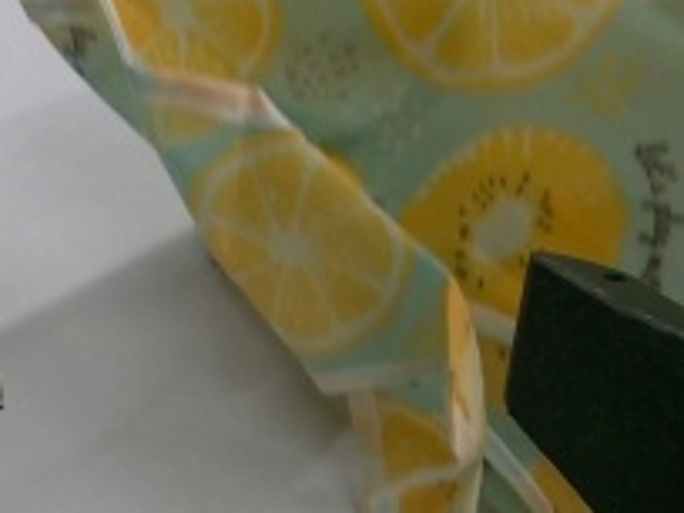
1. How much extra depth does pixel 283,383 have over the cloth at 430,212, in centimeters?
around 5.0 centimeters
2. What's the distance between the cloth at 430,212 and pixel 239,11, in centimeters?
around 6.4 centimeters
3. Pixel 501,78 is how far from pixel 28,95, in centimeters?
around 20.0 centimeters
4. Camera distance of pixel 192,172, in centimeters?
around 15.6 centimeters
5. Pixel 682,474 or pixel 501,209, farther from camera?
pixel 501,209
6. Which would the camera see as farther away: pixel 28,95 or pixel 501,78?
pixel 28,95
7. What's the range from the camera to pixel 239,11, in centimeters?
around 16.9 centimeters
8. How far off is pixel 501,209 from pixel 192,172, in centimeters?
around 7.0 centimeters
